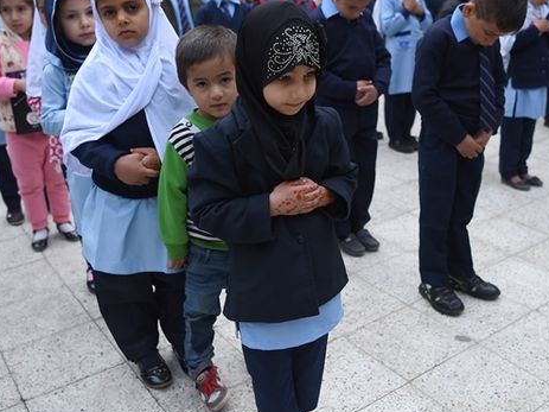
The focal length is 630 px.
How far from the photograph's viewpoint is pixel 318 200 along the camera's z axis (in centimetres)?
186

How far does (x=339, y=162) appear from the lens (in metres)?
1.97

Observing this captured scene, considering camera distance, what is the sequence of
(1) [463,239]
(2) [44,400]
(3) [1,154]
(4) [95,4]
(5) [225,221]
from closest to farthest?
(5) [225,221]
(4) [95,4]
(2) [44,400]
(1) [463,239]
(3) [1,154]

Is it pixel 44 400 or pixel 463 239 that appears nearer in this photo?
pixel 44 400

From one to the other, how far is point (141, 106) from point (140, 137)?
12 cm

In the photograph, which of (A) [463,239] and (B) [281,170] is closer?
(B) [281,170]

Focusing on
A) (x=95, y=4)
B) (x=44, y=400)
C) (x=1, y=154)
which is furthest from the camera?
(x=1, y=154)

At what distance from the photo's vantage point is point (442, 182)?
9.96ft

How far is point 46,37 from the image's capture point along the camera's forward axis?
8.95ft

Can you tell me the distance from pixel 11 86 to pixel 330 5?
6.07 ft

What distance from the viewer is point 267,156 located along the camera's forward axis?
1820 mm

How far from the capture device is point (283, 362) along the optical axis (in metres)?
2.10

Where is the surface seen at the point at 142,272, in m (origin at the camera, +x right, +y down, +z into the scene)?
(-0.51, 0.26, 2.52)

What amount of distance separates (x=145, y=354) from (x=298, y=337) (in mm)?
931

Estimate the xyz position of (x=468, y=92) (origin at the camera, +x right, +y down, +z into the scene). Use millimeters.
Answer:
(926, -542, 2945)

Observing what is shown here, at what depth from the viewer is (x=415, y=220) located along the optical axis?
4363 millimetres

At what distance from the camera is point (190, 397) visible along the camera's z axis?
267cm

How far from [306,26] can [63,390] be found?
1912 mm

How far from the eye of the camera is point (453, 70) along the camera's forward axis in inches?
115

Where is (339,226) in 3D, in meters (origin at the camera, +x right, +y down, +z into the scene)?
(0.40, 0.12, 3.87)

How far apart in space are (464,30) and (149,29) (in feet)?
4.73

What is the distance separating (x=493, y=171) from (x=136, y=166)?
378 centimetres

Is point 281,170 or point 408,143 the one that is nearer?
point 281,170
